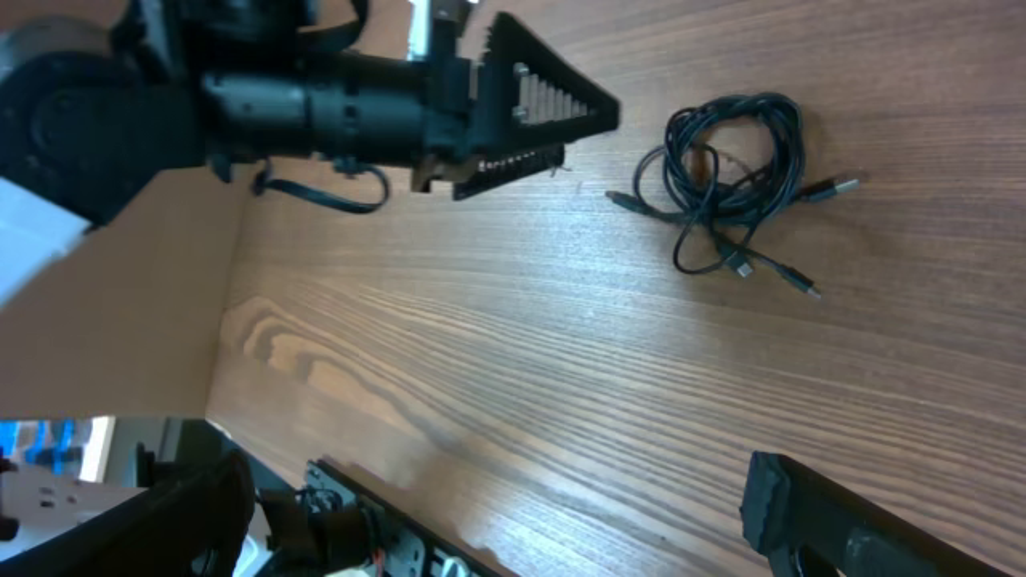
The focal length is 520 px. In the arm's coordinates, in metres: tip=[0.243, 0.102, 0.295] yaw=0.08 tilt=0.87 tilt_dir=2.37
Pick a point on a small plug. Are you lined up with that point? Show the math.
Small plug: at (803, 282)
Spot straight below the gripper: (804, 411)
Gap right in the picture ≈ 0.013 m
Gap up in the picture ≈ 0.076 m
Picture right, in the arm's axes = (cos(yaw), sin(yaw)) = (cos(0.08), sin(0.08)) = (0.997, 0.080)
Picture up, in the arm's axes = (-sin(yaw), cos(yaw)) = (-0.080, 0.997)
Move = gap right × picture right + gap up × picture up = 0.013 × (0.997, 0.080) + 0.076 × (-0.080, 0.997) = (0.007, 0.077) m
Target = tip + move = (0.243, 0.102) + (0.007, 0.077) = (0.250, 0.179) m
Length of the move = √(0.007² + 0.077²) = 0.077 m
Lined up (within 0.02 m)? 0.077 ≥ 0.02, so no
